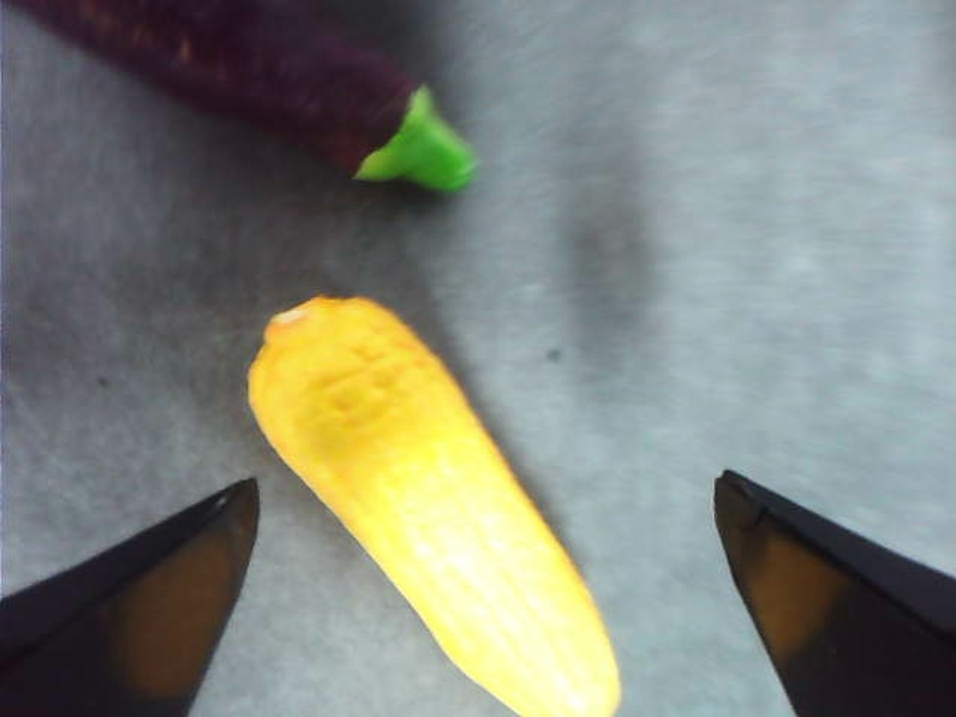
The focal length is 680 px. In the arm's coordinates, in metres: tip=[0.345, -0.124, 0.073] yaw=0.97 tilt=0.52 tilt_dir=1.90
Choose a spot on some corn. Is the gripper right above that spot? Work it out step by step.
Corn: at (427, 510)
Where the gripper would land: (454, 482)
Error right in the image ≈ -0.007 m
Error up in the image ≈ -0.006 m
Image right, in the arm's axes = (cos(yaw), sin(yaw)) = (cos(0.97), sin(0.97)) = (0.565, 0.825)
Image up, in the arm's axes = (-sin(yaw), cos(yaw)) = (-0.825, 0.565)
Move = error right · image right + error up · image up = -0.007 · (0.565, 0.825) + (-0.006) · (-0.825, 0.565) = (0.001, -0.009) m
New position = tip + move = (0.345, -0.124) + (0.001, -0.009) = (0.346, -0.133) m
Distance to move = √(0.001² + (-0.009)²) = 0.009 m
Lined up (within 0.02 m)? 0.009 < 0.02, so yes
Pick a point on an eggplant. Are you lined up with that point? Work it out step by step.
Eggplant: at (238, 66)
Where the gripper would land: (454, 482)
Error right in the image ≈ -0.048 m
Error up in the image ≈ 0.095 m
Image right, in the arm's axes = (cos(yaw), sin(yaw)) = (cos(0.97), sin(0.97)) = (0.565, 0.825)
Image up, in the arm's axes = (-sin(yaw), cos(yaw)) = (-0.825, 0.565)
Move = error right · image right + error up · image up = -0.048 · (0.565, 0.825) + 0.095 · (-0.825, 0.565) = (-0.105, 0.014) m
New position = tip + move = (0.345, -0.124) + (-0.105, 0.014) = (0.240, -0.110) m
Distance to move = √((-0.105)² + 0.014²) = 0.106 m
Lined up (within 0.02 m)? 0.106 ≥ 0.02, so no
